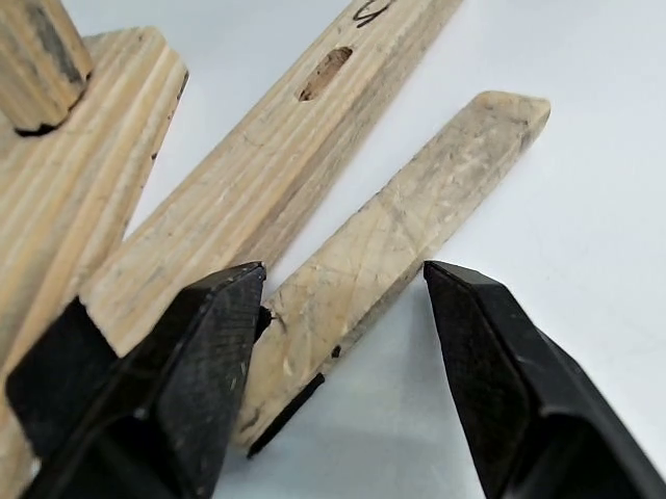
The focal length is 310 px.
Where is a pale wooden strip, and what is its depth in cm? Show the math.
Location: (355, 276)
Endpoints: (342, 226), (405, 285)
Apparent span = sqrt((405 - 342)^2 + (285 - 226)^2) = 86 px
Real span ≈ 2.9 cm
Depth = focal length * real span / apparent span = 310 * 2.9 / 86 = 10.5 cm
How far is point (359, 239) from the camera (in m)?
0.104
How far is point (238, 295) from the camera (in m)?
0.079
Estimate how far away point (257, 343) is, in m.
0.093
